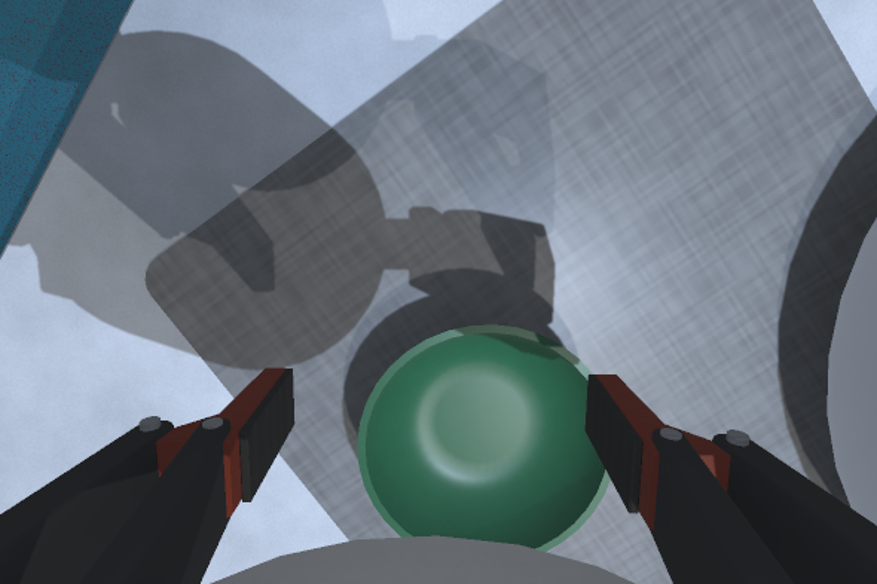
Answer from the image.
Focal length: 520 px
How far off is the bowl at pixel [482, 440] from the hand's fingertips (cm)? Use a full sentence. The bowl at pixel [482, 440] is located 6.8 cm from the end effector's fingertips.
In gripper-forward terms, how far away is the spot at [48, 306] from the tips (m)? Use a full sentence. To be level with the spot at [48, 306], the gripper must still advance 0.050 m.
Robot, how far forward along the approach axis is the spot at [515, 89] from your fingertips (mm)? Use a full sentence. To be level with the spot at [515, 89], the gripper must still advance 55 mm.
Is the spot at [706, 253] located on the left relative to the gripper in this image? No
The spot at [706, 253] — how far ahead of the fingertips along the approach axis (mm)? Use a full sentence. Measured along the approach axis, the fingertips are short of the spot at [706, 253] by 57 mm.
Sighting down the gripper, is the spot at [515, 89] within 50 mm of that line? No
